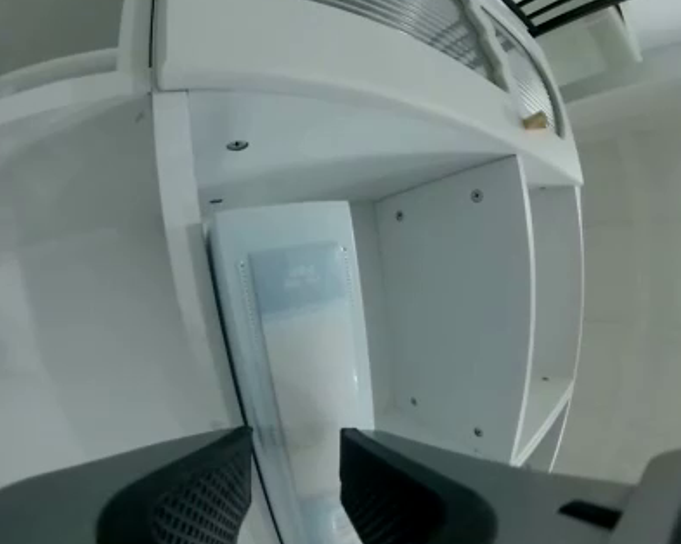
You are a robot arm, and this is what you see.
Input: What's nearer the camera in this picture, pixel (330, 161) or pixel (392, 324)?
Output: pixel (330, 161)
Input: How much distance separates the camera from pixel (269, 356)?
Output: 9.3 cm.
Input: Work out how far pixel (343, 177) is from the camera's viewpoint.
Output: About 27.3 cm.
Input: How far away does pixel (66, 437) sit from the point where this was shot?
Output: It's about 18.2 cm away.
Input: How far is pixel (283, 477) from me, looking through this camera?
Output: About 9.3 cm from the camera.
